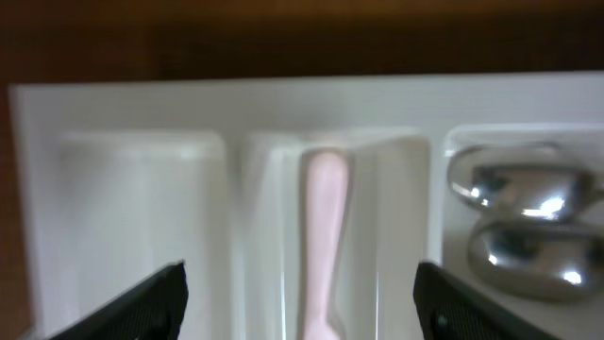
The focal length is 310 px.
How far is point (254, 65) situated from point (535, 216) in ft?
0.564

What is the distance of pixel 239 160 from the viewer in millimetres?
138

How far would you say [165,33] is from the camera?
0.177 meters

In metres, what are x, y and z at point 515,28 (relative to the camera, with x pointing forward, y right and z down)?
(0.164, 0.115, -0.077)

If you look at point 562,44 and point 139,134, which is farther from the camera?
point 562,44

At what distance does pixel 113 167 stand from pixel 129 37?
7.8cm

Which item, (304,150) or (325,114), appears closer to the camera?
(325,114)

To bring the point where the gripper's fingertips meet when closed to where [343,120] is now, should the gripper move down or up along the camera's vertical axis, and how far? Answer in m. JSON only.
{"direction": "up", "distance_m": 0.054}

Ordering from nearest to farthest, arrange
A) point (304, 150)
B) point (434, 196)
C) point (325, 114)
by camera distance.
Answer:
point (325, 114), point (434, 196), point (304, 150)

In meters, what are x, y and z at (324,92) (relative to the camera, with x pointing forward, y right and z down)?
(0.124, 0.009, -0.032)

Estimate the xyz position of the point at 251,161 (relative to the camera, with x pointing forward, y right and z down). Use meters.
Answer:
(0.149, -0.025, -0.005)

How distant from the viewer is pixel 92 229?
15.5 cm

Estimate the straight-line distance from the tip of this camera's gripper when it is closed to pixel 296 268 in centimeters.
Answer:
8.5

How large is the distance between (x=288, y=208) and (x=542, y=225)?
13.5 cm

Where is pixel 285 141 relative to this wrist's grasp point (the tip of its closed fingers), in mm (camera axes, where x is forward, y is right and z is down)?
(46, -7, -47)

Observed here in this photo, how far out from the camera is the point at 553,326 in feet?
0.513

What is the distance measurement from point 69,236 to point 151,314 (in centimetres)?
10.1

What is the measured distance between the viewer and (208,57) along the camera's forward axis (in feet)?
0.578

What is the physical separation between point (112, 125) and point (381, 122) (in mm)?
115

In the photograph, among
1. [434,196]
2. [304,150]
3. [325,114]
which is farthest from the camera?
[304,150]

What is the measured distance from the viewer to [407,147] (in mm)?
139

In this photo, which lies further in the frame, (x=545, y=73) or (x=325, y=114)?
(x=545, y=73)

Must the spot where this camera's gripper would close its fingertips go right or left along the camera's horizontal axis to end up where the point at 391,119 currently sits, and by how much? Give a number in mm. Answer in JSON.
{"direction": "right", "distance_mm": 37}

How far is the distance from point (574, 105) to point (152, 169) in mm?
206

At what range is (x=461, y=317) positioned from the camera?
0.069m

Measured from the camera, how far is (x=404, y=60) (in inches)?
6.64

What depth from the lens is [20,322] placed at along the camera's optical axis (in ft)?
0.635
